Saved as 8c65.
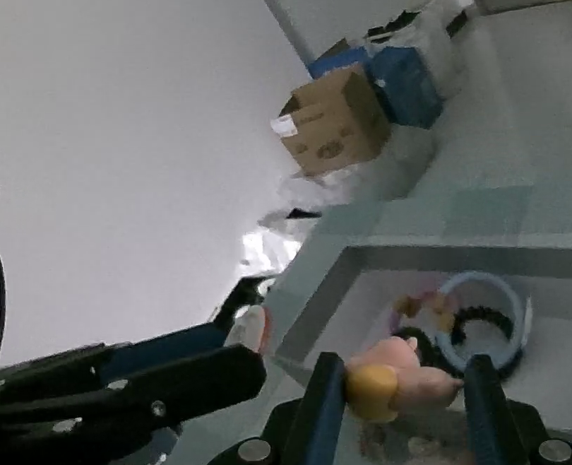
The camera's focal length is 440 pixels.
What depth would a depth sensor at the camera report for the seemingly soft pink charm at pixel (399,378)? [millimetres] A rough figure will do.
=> 110
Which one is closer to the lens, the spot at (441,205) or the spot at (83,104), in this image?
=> spot at (441,205)
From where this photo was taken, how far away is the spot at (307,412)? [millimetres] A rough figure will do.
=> 91
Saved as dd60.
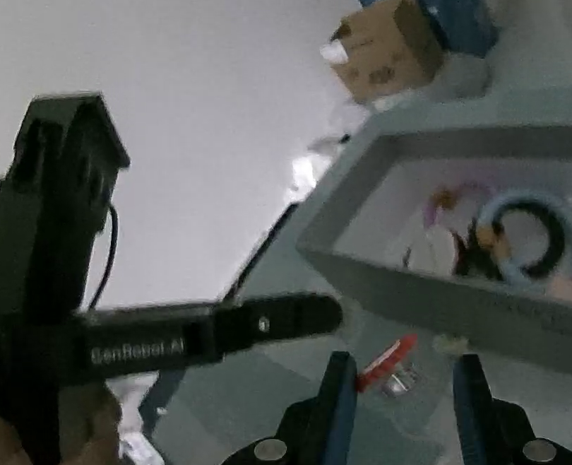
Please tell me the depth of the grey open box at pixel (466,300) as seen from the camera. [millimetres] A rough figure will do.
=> 158
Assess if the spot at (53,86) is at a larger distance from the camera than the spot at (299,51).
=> No
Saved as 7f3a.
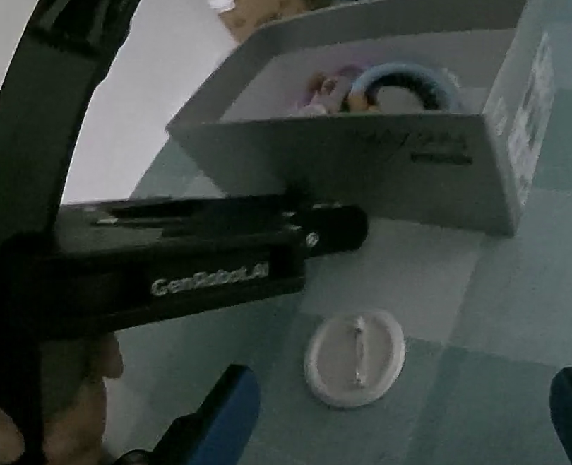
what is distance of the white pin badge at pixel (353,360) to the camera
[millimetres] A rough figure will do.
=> 161
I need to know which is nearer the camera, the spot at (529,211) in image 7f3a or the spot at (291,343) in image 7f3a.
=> spot at (529,211) in image 7f3a
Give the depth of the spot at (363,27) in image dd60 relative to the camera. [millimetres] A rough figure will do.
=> 1180
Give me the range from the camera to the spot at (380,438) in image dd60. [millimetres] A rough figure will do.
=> 196
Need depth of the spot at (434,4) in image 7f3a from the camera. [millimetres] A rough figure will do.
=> 185
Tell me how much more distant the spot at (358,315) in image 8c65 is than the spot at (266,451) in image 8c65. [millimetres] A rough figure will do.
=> 227
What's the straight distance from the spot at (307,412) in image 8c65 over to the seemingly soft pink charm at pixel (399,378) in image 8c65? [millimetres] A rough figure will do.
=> 33
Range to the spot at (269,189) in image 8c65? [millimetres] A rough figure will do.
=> 1326
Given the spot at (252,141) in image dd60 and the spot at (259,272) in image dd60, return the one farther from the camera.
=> spot at (252,141) in image dd60
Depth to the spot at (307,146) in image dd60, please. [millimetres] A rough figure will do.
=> 1259
